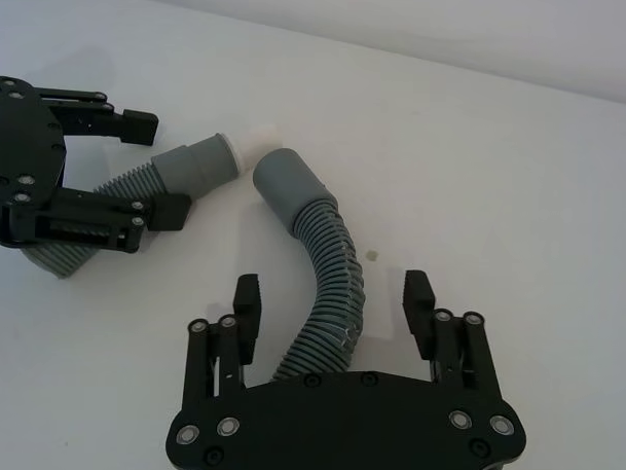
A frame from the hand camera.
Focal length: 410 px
lens-to-spot at pixel <313, 456> distance (meters)	0.094
the spot at pixel <488, 46> observed depth (meters)	0.278
deeper of the spot at pixel <87, 23> and the spot at pixel <172, 357>	spot at pixel <87, 23>
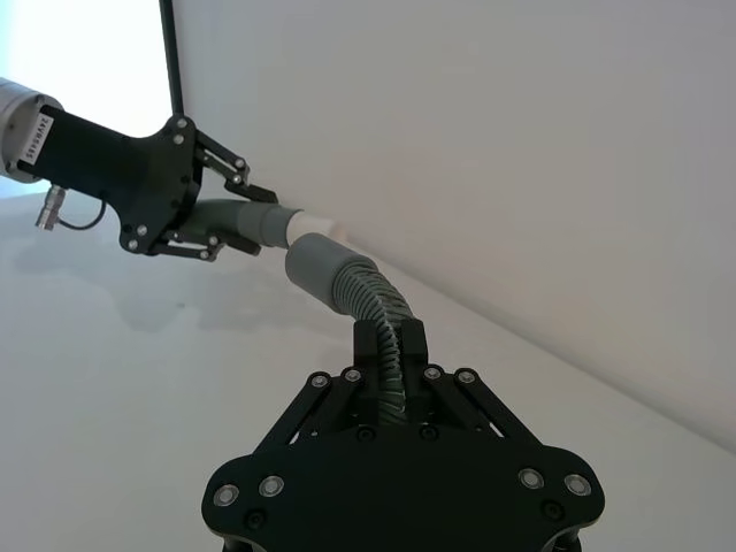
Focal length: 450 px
lens-to-spot at pixel <244, 23> distance (meters)	0.576
the spot at pixel <346, 177> observed depth (meters)	0.567
deeper of the spot at pixel <370, 362> and the spot at pixel <244, 514>	spot at pixel <370, 362>
